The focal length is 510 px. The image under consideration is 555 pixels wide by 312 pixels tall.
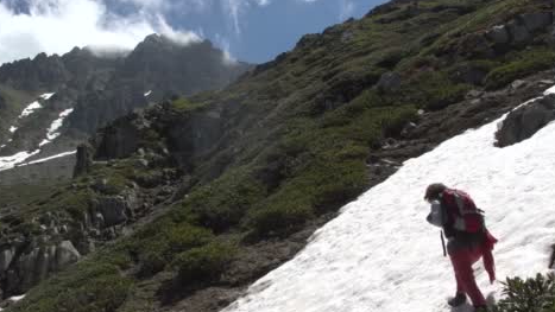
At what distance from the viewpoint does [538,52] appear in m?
27.8

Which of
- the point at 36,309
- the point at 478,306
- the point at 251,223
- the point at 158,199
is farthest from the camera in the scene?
the point at 158,199

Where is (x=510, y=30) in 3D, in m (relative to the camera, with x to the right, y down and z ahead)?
(15.16, -8.21, 33.18)

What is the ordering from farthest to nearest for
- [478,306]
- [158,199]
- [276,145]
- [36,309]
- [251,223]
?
[158,199] > [276,145] > [251,223] > [36,309] > [478,306]

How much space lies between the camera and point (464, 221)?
29.0 ft

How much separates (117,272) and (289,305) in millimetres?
10902

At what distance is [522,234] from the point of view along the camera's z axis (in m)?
10.4

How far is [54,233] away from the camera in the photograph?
42.4m

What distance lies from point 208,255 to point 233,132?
35213 millimetres

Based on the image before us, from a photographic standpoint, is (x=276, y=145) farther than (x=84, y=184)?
No

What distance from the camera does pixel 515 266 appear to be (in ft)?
30.6

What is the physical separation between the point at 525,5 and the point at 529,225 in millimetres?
31652

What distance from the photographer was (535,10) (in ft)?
111

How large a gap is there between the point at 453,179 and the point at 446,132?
697 cm

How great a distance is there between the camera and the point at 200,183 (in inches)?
1486

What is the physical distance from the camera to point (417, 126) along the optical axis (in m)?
26.1

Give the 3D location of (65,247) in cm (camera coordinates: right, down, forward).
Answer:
(-1596, 690, 3825)

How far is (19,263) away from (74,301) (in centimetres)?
2434

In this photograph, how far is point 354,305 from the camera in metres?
11.3

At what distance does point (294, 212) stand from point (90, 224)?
1227 inches

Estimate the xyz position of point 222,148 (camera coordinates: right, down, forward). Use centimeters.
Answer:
(-544, -72, 5043)

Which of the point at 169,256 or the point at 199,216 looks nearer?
the point at 169,256

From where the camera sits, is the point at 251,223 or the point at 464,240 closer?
the point at 464,240
